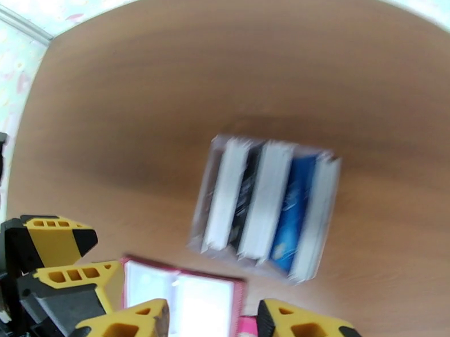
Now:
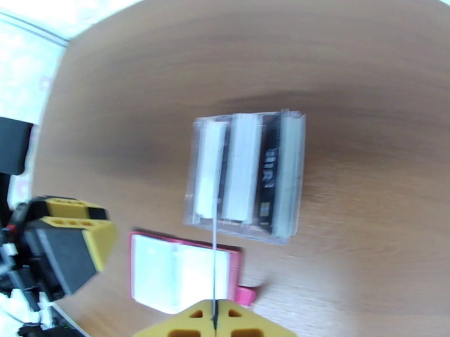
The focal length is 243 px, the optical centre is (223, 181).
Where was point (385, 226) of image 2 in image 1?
[386, 254]
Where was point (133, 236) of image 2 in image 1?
[126, 264]
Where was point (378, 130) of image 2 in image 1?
[385, 162]
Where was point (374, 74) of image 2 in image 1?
[383, 105]
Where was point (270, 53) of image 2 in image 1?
[280, 74]
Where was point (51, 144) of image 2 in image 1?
[28, 153]
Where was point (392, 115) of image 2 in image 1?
[398, 147]
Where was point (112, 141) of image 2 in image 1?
[98, 156]
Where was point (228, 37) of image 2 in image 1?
[234, 51]
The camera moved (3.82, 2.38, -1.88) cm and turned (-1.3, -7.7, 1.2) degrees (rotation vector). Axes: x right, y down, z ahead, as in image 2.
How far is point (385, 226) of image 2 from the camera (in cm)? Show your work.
Match in image 1: (386, 254)
Lens distortion: too large to triangulate
Depth by eye ≈ 19.5 cm
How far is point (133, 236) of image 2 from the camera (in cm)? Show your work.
Match in image 1: (126, 264)
Lens distortion: too large to triangulate
Depth by eye ≈ 31.2 cm
